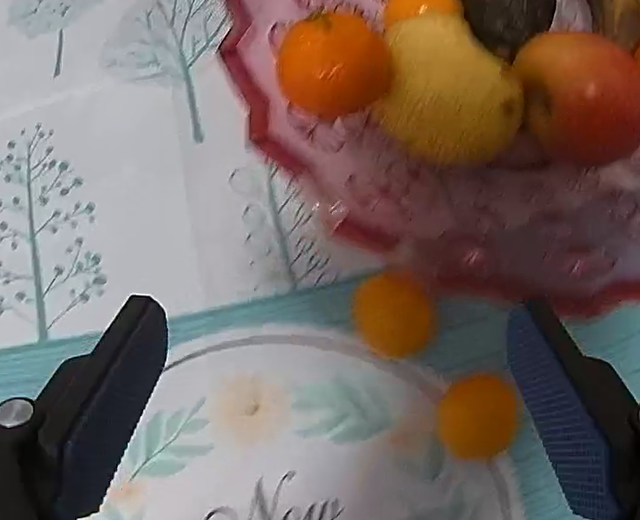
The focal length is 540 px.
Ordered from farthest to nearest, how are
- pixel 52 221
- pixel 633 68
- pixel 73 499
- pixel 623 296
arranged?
pixel 52 221 → pixel 633 68 → pixel 623 296 → pixel 73 499

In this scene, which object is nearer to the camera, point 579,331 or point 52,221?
point 579,331

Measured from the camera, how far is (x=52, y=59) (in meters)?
0.297

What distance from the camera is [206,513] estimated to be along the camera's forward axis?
8.52 inches

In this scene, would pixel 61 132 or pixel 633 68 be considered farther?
pixel 61 132

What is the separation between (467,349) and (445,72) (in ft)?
0.392

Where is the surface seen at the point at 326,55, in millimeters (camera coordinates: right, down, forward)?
(2, -75, 190)

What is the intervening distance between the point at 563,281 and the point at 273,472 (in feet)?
0.460

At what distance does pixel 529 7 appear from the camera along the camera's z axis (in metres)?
0.233

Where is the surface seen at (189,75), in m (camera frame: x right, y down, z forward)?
(-0.074, -0.102, 0.286)

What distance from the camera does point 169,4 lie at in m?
0.304

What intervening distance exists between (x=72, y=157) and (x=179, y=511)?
0.627 feet

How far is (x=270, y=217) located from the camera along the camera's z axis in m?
0.257

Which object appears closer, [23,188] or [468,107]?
[468,107]

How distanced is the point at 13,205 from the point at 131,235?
79 millimetres

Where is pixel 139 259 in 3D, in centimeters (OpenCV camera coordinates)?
(-8.8, 0.2, 25.3)

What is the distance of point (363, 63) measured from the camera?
0.195 meters

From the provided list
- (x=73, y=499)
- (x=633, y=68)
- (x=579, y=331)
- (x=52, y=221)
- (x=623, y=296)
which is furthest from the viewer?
(x=52, y=221)

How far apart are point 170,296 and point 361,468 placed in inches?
4.55

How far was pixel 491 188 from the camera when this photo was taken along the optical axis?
9.56 inches

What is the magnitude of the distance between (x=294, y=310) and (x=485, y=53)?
13.9 cm

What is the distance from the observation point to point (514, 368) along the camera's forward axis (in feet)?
0.380

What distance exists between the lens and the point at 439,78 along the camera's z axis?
7.89 inches
